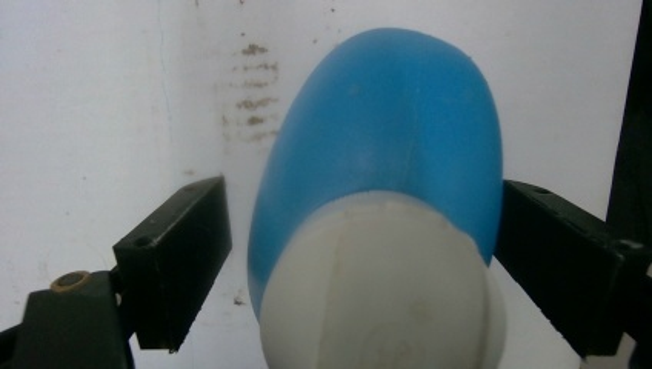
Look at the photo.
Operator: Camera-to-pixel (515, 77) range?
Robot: 21.0 cm.
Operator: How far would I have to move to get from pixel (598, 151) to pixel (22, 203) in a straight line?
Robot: 40.6 cm.
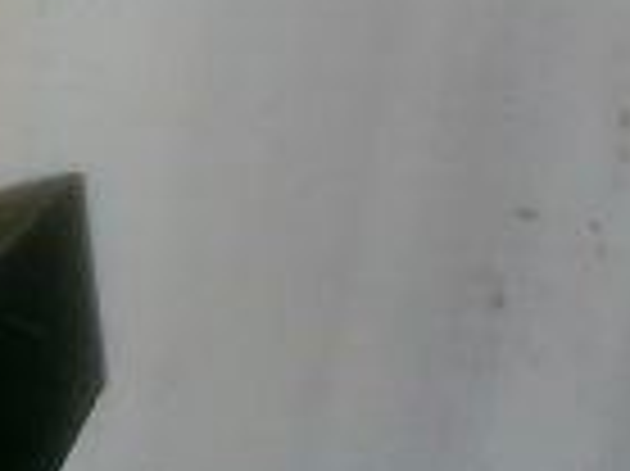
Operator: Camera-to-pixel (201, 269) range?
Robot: 36.6 cm.
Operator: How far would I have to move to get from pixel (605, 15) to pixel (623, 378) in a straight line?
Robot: 12.0 cm.
